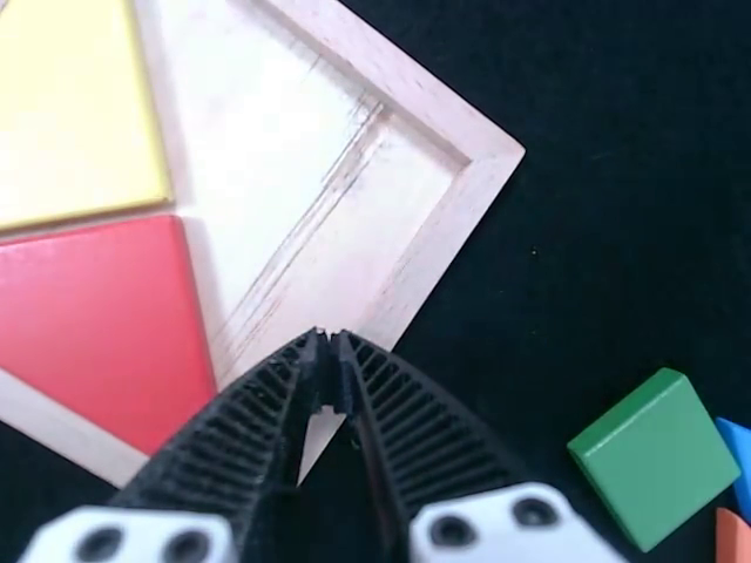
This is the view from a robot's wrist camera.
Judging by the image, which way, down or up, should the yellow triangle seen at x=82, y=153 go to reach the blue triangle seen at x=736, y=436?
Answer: down
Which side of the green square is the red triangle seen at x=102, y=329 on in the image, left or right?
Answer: left
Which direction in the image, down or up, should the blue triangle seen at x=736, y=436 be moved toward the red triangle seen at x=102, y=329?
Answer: up
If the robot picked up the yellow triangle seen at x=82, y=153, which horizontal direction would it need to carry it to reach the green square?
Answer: right
